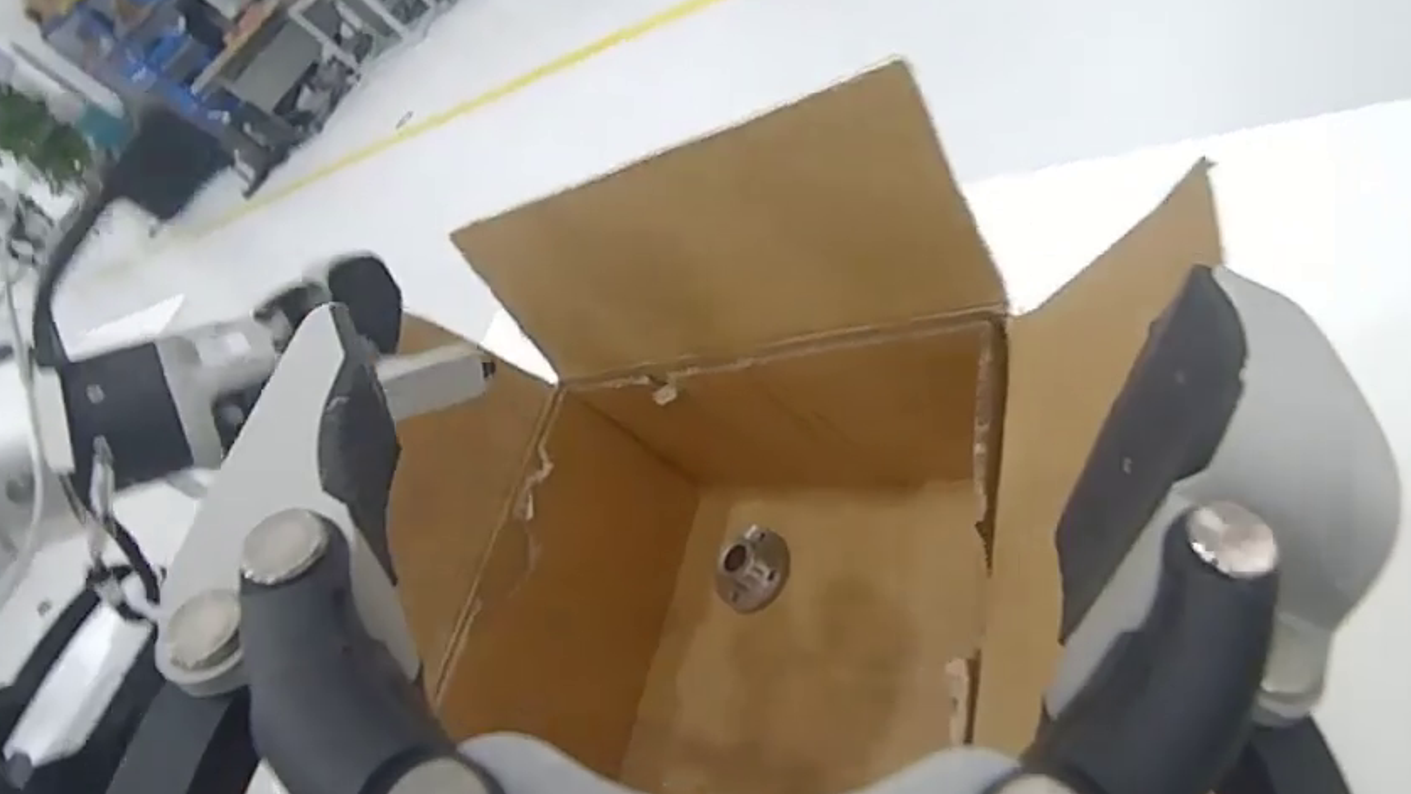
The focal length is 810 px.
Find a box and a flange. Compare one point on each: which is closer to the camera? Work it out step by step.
Box: pixel (720, 233), depth ~ 37.2 cm
Flange: pixel (747, 570), depth ~ 53.5 cm
Depths: 37.2 < 53.5
Closer to the camera: box
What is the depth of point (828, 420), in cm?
45.0
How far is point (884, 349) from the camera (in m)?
0.365
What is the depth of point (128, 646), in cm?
177.7
